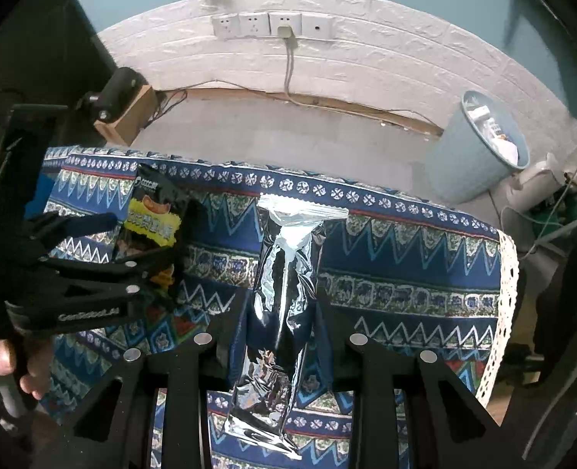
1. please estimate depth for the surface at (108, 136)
Maybe 67.7 centimetres.
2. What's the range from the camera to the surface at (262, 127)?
The camera is 69.1 centimetres from the surface at (262, 127).
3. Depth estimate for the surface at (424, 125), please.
It's 64.3 centimetres away.
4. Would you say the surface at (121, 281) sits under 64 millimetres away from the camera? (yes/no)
no
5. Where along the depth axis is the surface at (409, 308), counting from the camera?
Around 17.6 centimetres.
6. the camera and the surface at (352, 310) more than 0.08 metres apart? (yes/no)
yes
